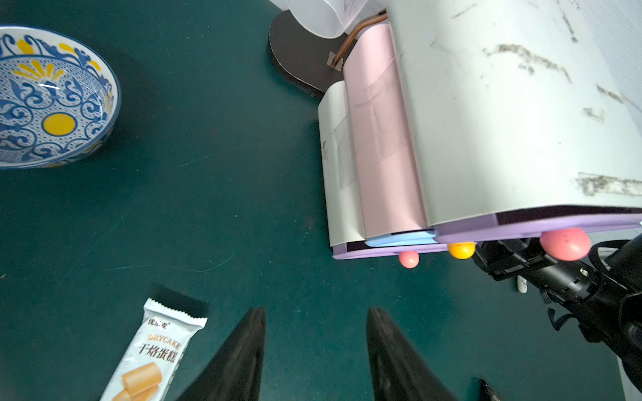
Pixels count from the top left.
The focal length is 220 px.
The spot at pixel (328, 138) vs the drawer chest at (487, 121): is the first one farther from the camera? yes
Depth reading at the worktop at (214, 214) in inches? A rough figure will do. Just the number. 10
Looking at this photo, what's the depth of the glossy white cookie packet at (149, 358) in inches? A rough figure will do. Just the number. 7
